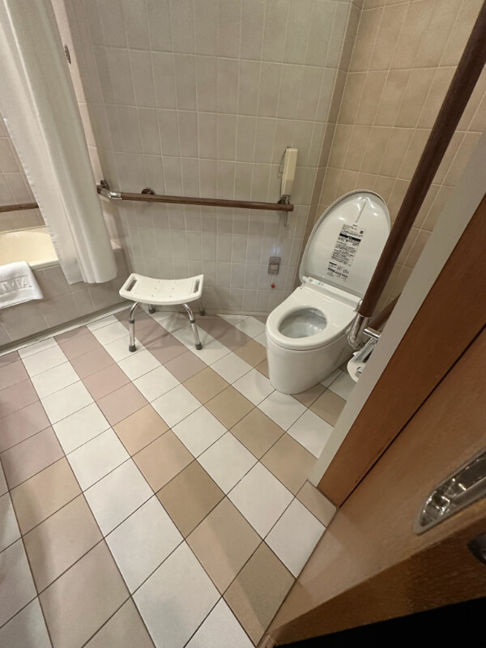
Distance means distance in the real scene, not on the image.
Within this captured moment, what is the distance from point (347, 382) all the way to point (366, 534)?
3.82ft

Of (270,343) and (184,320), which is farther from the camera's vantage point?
(184,320)

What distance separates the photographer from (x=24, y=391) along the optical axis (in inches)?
53.9

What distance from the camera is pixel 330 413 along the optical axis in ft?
4.44

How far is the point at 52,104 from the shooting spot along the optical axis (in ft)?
3.85

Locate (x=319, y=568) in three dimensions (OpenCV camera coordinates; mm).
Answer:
(196, 624, 654)

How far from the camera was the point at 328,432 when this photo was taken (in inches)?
49.8

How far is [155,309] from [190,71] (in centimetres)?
140

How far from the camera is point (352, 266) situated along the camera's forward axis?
4.24ft

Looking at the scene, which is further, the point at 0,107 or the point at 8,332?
the point at 8,332

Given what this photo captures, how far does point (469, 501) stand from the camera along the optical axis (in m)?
0.20

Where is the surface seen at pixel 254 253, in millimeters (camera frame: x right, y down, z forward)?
(78, -463, 1690)

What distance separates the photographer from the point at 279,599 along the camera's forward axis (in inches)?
31.7

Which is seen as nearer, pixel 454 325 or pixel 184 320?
pixel 454 325

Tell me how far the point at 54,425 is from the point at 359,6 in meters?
2.29

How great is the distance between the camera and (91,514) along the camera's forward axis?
0.96 metres

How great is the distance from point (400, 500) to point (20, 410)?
5.36 ft

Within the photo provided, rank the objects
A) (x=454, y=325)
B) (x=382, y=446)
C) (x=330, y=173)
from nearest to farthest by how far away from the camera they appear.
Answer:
(x=454, y=325) < (x=382, y=446) < (x=330, y=173)

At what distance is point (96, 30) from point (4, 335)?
160 centimetres

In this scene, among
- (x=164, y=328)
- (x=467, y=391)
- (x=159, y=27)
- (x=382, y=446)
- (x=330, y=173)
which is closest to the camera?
(x=467, y=391)

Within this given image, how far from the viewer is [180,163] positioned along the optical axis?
138cm

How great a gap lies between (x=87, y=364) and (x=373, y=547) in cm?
164

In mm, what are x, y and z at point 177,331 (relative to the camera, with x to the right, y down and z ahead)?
(-466, 55, 1828)
